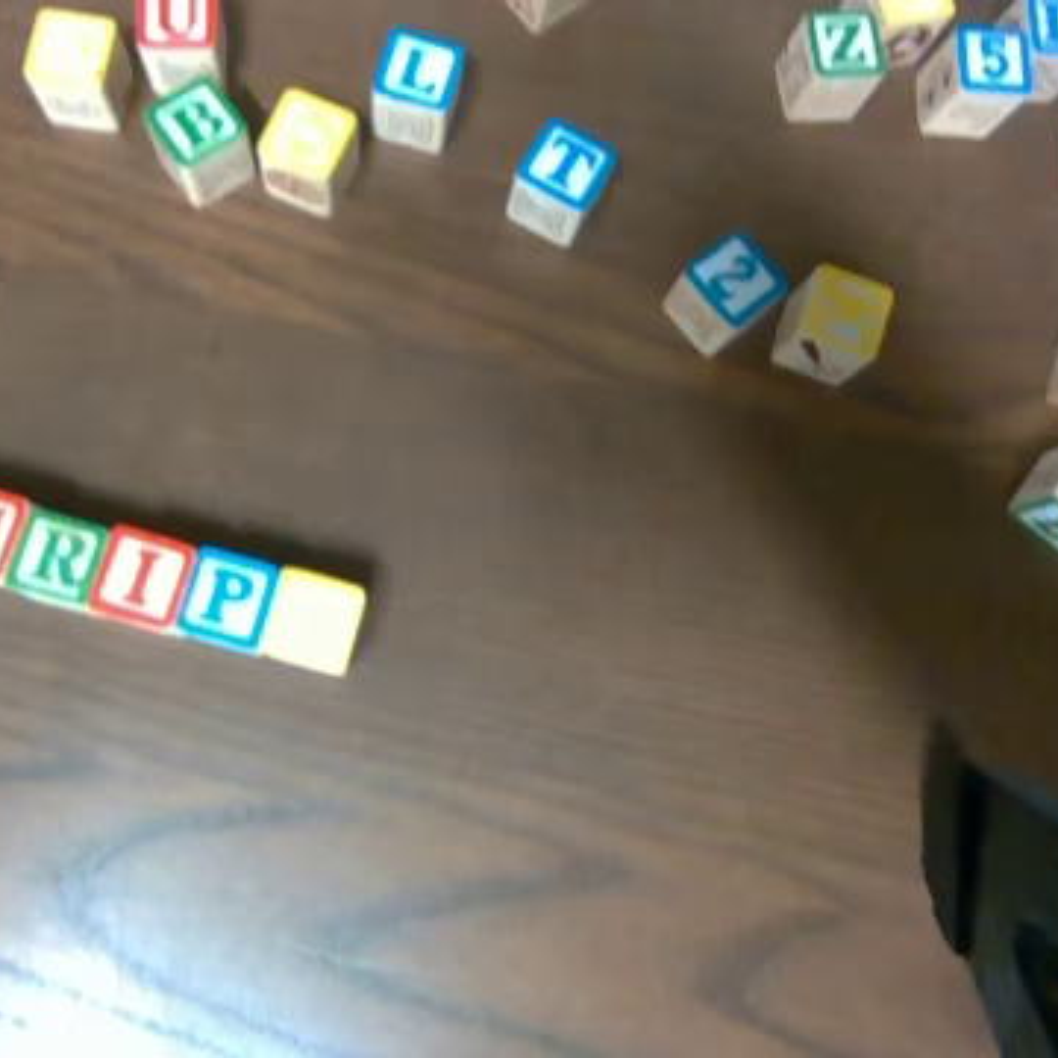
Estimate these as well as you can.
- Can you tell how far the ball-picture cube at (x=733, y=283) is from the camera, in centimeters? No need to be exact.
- 36 centimeters, roughly.
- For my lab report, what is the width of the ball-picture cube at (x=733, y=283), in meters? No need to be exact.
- 0.04 meters wide.
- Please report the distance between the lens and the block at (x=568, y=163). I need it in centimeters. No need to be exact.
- Roughly 36 centimeters from the viewpoint.
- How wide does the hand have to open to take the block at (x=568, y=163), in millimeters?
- Around 30 millimeters, I'd say.
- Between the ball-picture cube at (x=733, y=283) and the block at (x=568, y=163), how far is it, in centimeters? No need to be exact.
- That's roughly 8 centimeters.
